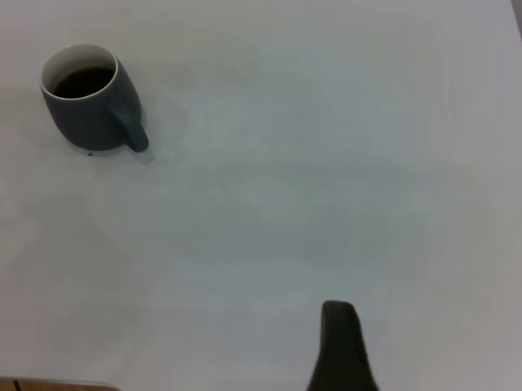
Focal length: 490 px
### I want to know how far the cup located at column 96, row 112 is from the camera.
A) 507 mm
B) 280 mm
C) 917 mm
A

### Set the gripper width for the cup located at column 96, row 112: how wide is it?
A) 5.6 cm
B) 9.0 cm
B

